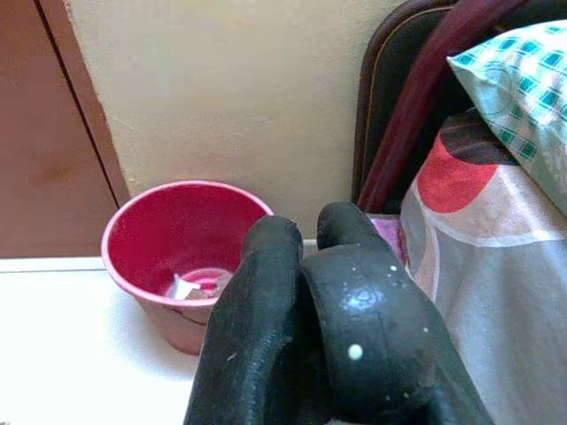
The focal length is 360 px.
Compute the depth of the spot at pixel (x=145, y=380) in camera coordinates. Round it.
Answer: 67 cm
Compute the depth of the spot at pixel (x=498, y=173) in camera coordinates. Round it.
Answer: 36 cm
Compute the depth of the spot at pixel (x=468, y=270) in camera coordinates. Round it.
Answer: 38 cm
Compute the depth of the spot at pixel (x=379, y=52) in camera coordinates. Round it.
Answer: 47 cm
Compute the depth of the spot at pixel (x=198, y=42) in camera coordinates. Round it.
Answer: 48 cm
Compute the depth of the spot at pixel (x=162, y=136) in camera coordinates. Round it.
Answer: 59 cm
